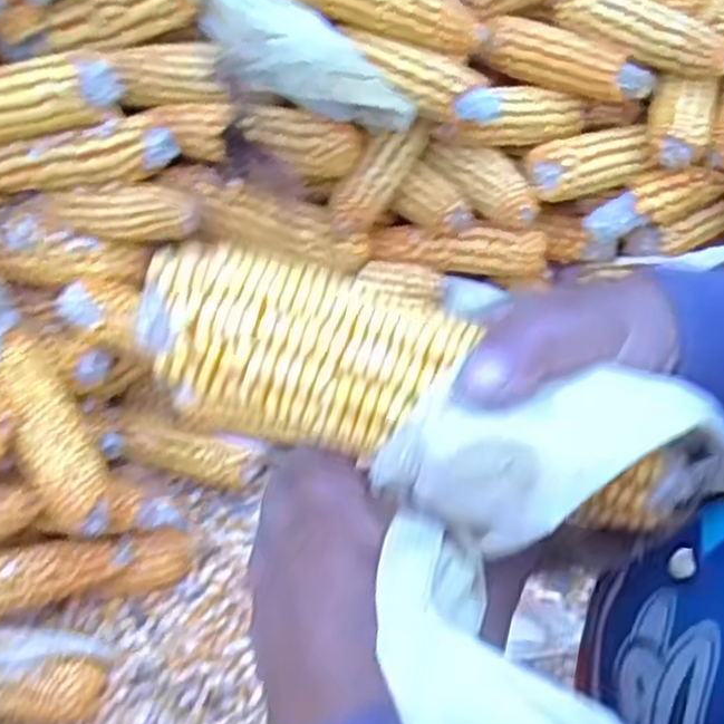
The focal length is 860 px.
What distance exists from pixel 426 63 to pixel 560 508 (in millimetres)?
502

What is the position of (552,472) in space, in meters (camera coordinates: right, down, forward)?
(0.052, 0.030, 0.233)

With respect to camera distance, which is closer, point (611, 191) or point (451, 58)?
point (451, 58)

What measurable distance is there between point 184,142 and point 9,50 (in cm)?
13.3

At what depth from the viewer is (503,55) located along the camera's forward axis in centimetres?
72.1

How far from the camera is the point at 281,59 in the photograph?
1.943 feet

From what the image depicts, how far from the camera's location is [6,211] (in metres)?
0.683

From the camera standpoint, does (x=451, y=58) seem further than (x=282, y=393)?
Yes

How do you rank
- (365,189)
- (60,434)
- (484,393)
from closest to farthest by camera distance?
(484,393) → (60,434) → (365,189)

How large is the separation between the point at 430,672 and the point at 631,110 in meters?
0.652

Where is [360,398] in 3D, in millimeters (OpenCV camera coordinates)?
(0, 11, 256)

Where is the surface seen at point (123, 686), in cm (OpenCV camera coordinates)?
(-17.3, 23.7, 65.0)

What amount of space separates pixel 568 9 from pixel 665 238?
0.217 meters

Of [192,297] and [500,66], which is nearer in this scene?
[192,297]

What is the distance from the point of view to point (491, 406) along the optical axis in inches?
9.65

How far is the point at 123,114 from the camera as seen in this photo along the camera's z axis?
645 millimetres

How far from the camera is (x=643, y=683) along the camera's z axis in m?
0.263

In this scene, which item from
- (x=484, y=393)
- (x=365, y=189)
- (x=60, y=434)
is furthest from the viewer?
(x=365, y=189)

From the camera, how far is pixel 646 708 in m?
0.259

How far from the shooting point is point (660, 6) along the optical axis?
0.687 metres

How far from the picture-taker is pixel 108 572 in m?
0.664

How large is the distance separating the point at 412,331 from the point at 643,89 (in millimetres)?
553
